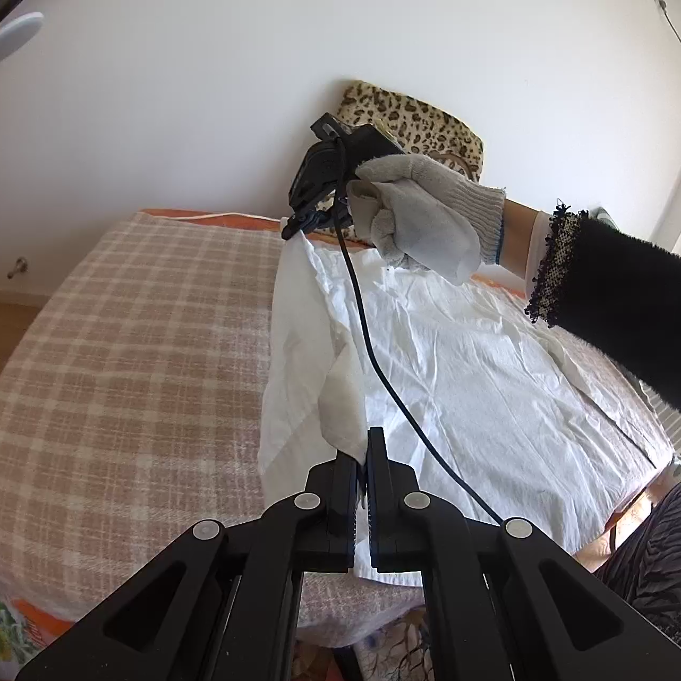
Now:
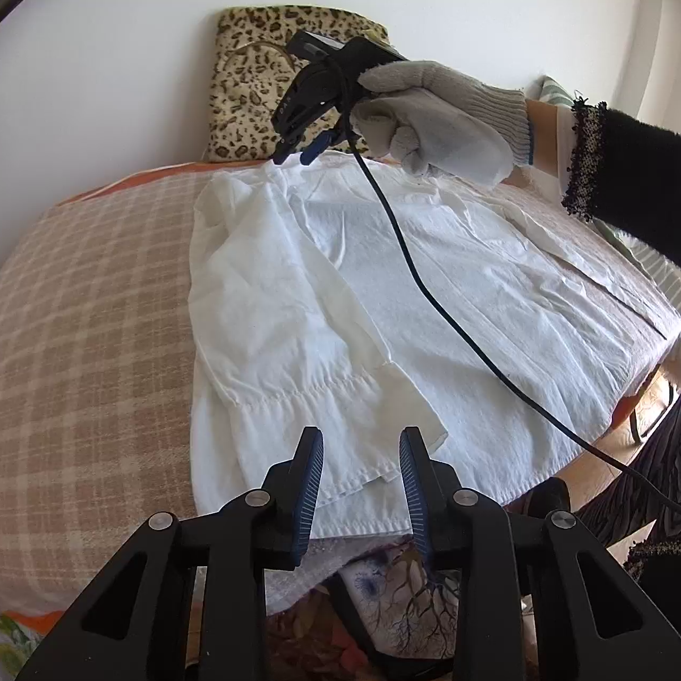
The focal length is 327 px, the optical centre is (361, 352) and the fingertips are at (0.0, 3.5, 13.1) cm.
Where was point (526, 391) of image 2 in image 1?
[553, 504]
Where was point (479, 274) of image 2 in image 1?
[529, 407]
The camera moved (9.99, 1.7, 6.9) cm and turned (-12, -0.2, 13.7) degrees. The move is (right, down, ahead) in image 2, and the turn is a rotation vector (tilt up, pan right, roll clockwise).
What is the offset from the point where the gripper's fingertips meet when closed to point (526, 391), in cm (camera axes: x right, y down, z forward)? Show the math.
Same point in image 1: (553, 504)
Lens distortion: too large to triangulate
Estimated depth ≈ 21.4 cm
Right of the camera ≈ 12.0 cm
Down from the camera ≈ 2.8 cm
Offset = (right, down, depth) - fingertips = (12.0, 2.8, 21.4) - (0.0, 3.5, 13.1) = (12.0, -0.7, 8.3) cm
Between the fingers? no
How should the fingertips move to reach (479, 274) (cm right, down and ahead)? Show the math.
Same point in image 1: (529, 407)
Lens distortion: too large to triangulate
Estimated depth ≈ 31.2 cm
Right of the camera ≈ 12.1 cm
Down from the camera ≈ -7.9 cm
Offset = (right, down, depth) - fingertips = (12.1, -7.9, 31.2) - (0.0, 3.5, 13.1) = (12.1, -11.4, 18.1) cm
Between the fingers? no
